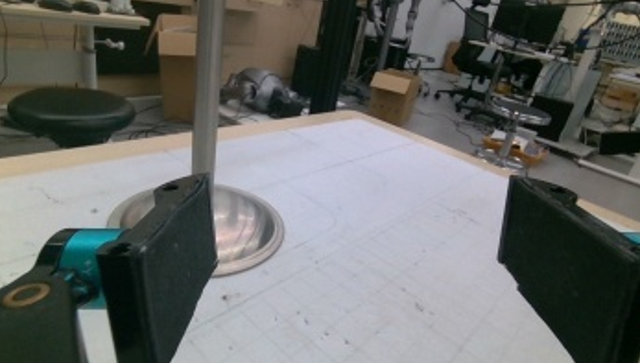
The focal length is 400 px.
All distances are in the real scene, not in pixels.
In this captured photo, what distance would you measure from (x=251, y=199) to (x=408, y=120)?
3046 mm

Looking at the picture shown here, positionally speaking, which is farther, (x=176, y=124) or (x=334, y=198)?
(x=176, y=124)

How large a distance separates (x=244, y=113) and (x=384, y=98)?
3.678ft

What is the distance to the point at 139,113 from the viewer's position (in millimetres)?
2375

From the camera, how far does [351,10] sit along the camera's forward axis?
4.766ft

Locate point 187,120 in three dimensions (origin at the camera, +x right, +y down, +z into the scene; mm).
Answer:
(-790, -363, 2374)

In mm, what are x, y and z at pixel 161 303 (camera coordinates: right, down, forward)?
(-28, 22, 71)

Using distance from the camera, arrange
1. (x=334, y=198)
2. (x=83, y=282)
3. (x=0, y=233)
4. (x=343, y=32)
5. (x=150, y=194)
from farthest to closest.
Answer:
(x=343, y=32) > (x=334, y=198) > (x=150, y=194) > (x=0, y=233) > (x=83, y=282)

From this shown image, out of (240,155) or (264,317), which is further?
(240,155)

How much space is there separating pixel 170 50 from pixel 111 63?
0.591 meters

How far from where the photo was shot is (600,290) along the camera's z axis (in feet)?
0.225

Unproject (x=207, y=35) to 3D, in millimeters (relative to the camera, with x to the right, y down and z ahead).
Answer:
(-81, -104, 284)

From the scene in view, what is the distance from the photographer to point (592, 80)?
10.502 ft

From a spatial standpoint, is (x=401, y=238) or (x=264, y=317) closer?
(x=264, y=317)

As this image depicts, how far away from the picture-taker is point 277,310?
0.279 metres

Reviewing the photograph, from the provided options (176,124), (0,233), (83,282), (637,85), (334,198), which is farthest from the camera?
(637,85)

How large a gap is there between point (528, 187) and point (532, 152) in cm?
307.6

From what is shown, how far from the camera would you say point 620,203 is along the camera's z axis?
238.4 centimetres

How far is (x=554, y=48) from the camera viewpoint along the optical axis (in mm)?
3610

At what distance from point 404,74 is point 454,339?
123.05 inches

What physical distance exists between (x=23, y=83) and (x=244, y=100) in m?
1.201

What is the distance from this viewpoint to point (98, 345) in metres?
0.229

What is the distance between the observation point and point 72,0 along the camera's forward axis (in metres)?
1.443
